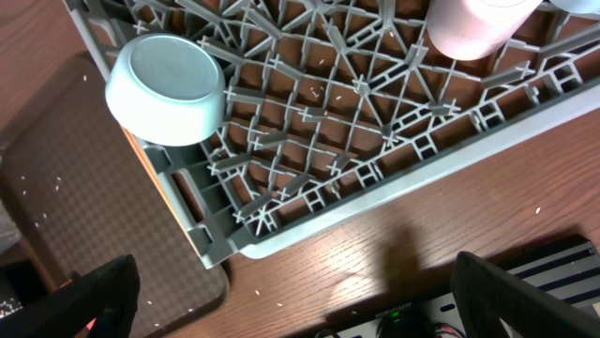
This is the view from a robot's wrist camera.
Is the light blue cup @ (165, 84) less than 7.6 inches away from the gripper tips or not? No
